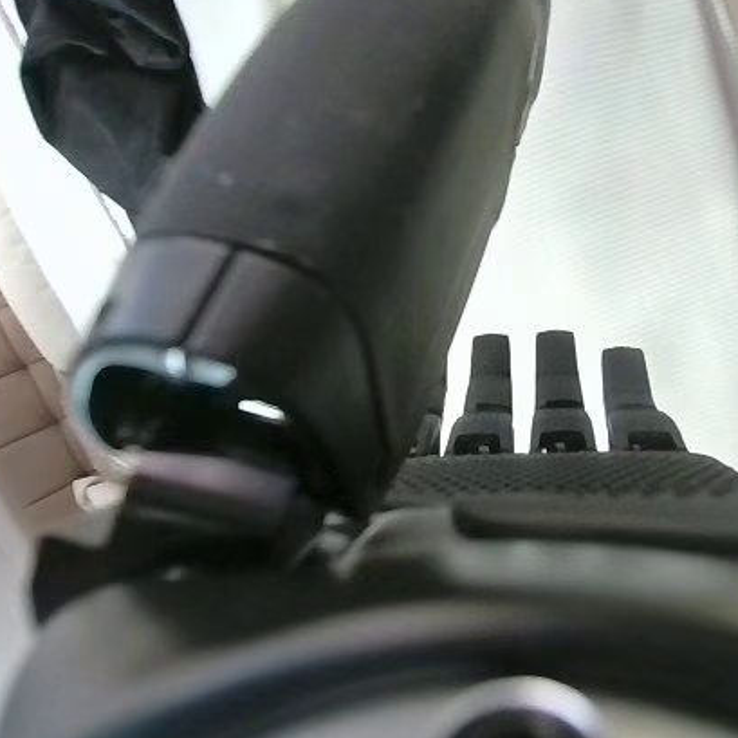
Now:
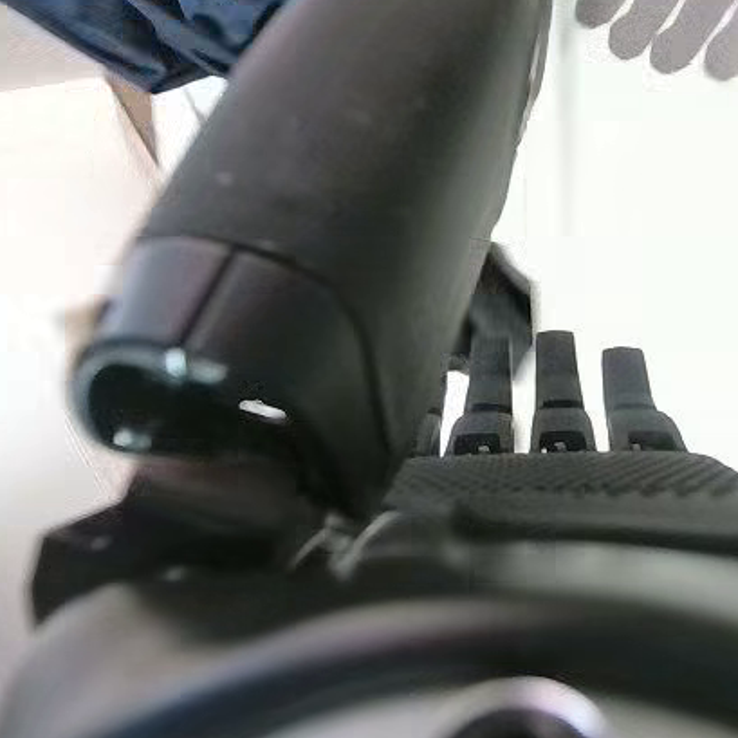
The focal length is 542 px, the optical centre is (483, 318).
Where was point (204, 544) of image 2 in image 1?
on the gripper
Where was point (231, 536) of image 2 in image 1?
on the gripper
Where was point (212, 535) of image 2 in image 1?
on the gripper
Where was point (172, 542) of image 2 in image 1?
on the gripper
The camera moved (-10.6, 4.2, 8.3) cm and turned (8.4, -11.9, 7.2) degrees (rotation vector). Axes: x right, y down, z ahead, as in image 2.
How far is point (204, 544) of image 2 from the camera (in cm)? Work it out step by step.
In image 1: it moves with the camera, so can't triangulate
Depth by eye ≈ 5.1 cm
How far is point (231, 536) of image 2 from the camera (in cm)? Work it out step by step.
In image 1: it moves with the camera, so can't triangulate
Depth by eye ≈ 5.2 cm
